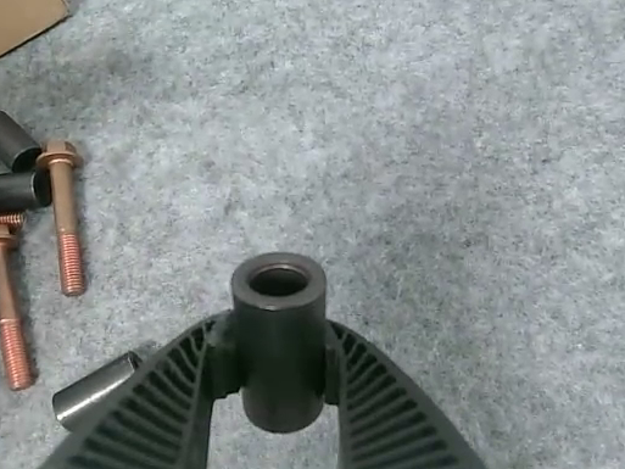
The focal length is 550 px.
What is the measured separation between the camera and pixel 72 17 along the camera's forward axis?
313 millimetres

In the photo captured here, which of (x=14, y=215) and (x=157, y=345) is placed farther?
(x=14, y=215)

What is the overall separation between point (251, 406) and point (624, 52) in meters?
0.26

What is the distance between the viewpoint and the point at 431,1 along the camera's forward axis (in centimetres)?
29.6

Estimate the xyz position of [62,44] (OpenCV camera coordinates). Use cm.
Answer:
(-13.8, -10.5, 30.5)

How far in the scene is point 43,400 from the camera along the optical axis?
0.23 m

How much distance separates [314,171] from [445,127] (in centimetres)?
6.6

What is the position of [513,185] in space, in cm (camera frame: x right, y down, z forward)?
(9.1, -2.2, 25.1)

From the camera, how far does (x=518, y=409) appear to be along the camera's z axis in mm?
214

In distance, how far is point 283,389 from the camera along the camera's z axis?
119mm

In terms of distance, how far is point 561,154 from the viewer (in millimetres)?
256

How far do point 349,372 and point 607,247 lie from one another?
173mm

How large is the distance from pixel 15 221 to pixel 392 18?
214 mm

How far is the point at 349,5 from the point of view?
0.30 m

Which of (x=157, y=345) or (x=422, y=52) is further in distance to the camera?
(x=422, y=52)

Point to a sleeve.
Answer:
(279,302)

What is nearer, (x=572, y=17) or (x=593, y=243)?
(x=593, y=243)

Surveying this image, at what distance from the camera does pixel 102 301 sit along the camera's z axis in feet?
0.80
